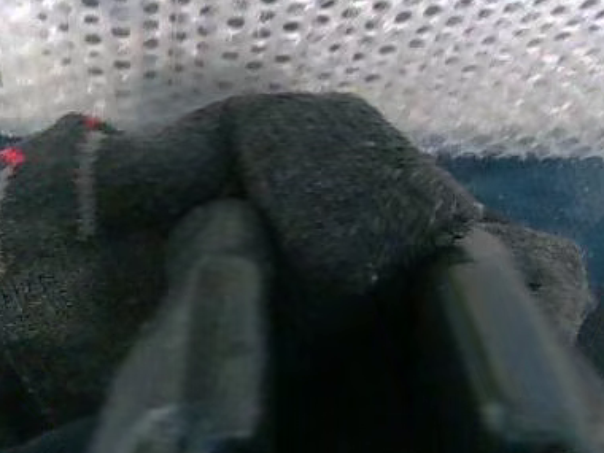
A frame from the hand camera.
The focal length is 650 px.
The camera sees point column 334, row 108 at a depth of 4in.
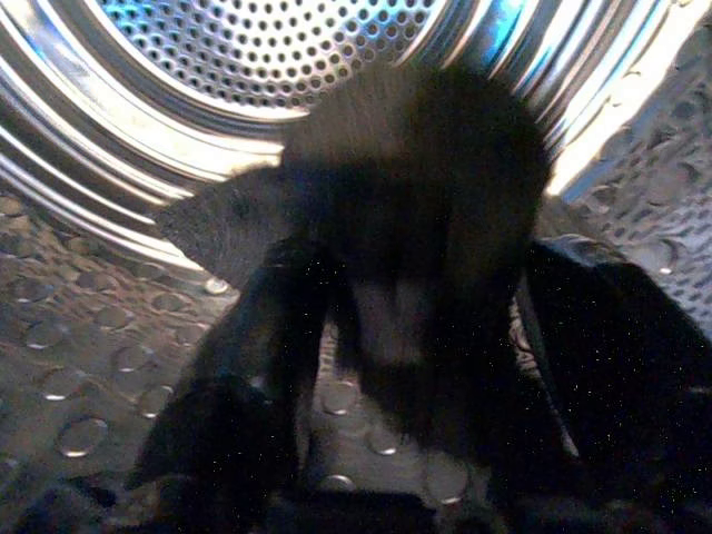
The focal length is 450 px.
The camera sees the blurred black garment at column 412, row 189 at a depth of 3in.
